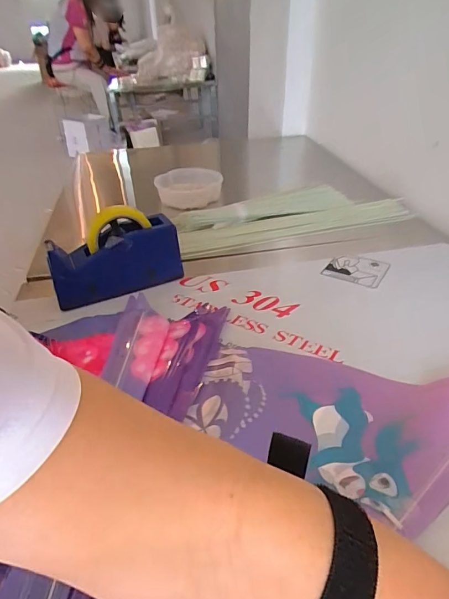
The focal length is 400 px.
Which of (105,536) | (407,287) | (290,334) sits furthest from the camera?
(407,287)

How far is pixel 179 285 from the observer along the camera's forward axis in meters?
0.672

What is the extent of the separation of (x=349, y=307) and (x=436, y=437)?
24.2 cm

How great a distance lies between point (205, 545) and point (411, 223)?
0.803 meters

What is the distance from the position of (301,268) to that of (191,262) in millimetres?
199

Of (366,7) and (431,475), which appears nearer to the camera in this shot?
(431,475)

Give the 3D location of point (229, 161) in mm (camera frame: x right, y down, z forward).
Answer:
(17, -498, 1460)

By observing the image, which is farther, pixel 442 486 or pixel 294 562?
pixel 442 486

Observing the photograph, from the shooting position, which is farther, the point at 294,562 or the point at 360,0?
the point at 360,0

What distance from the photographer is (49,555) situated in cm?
13.4

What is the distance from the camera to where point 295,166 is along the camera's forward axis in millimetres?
1418

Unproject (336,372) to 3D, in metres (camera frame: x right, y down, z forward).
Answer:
(0.137, 0.089, 0.494)

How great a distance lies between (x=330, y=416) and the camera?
43.6cm

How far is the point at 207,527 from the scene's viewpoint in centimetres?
15.0

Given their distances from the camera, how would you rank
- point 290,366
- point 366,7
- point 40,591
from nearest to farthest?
point 40,591 → point 290,366 → point 366,7

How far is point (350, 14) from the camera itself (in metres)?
0.870

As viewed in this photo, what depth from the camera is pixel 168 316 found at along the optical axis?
60.7cm

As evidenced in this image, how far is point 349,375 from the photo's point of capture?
49.0 centimetres

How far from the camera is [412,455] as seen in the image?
1.216 ft

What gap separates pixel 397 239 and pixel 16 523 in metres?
0.766

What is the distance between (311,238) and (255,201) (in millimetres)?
190

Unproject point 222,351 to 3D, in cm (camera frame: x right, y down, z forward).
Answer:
(-0.3, 6.8, 52.2)

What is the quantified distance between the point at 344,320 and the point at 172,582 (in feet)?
1.510
